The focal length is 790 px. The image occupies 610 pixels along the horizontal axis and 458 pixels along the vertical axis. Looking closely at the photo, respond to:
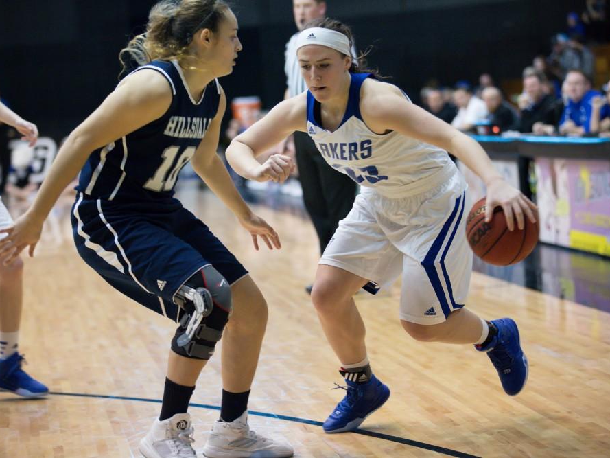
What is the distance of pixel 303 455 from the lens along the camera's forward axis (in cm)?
292

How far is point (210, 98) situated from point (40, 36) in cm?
1632

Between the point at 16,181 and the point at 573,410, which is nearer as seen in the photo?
the point at 573,410

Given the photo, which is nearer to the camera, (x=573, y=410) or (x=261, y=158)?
(x=573, y=410)

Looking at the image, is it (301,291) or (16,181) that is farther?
(16,181)

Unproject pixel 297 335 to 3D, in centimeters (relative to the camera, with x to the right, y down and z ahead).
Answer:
(-5, 64, 475)

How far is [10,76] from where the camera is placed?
17.7 metres

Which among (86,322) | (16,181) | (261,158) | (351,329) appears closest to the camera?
(351,329)

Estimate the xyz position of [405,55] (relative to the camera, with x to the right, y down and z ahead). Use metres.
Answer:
(2.16, -3.71, 17.04)

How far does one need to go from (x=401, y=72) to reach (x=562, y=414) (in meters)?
14.5

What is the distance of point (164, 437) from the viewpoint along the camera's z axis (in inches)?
107

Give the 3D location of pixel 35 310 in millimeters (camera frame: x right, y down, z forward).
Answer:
(-1988, 597, 5855)

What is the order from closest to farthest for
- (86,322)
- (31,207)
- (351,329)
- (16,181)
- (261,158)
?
(31,207) → (351,329) → (86,322) → (261,158) → (16,181)

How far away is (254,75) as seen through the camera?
58.0 feet

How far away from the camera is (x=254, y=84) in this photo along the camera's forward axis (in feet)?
58.1

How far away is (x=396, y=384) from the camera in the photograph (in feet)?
12.2

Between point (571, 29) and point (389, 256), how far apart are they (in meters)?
13.1

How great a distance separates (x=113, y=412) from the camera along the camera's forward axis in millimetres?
3502

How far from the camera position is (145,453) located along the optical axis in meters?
2.76

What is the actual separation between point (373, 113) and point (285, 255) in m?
4.93

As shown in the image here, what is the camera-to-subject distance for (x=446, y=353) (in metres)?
4.15

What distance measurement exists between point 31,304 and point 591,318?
4.01 meters

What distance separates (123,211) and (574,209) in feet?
16.7
